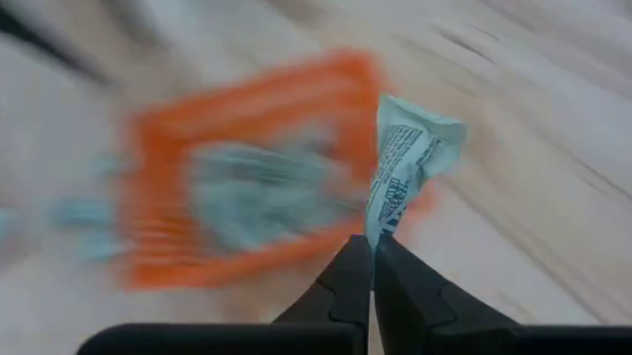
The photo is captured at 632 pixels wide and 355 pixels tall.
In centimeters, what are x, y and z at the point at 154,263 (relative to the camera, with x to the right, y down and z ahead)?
(-8.5, 4.5, 19.8)

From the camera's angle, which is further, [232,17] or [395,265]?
[232,17]

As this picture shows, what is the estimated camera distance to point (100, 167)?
0.296 metres

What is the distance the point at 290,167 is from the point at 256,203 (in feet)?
0.107

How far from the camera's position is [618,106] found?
23.6cm

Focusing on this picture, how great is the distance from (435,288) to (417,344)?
0.46 inches

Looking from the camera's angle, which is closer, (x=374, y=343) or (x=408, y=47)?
(x=374, y=343)

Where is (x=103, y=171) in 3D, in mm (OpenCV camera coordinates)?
(-164, -5, 294)

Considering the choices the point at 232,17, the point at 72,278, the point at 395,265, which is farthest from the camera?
the point at 232,17

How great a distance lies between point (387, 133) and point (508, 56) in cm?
21.0

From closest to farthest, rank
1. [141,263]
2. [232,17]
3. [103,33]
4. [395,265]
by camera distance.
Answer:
[395,265], [141,263], [232,17], [103,33]

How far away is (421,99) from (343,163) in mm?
78

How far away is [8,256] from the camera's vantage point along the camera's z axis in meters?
0.272

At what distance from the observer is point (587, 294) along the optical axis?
0.616 ft

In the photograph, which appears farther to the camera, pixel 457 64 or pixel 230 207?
pixel 457 64

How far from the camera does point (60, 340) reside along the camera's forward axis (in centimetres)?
23.3

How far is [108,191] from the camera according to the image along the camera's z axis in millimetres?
283

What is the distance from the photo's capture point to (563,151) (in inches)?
9.00

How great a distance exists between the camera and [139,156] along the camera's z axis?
22.1 centimetres

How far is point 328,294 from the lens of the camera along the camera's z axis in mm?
69

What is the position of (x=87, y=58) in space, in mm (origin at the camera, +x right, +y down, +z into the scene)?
(-219, -114, 367)

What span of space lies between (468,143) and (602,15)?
0.160 metres

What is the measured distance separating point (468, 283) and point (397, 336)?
0.147 metres
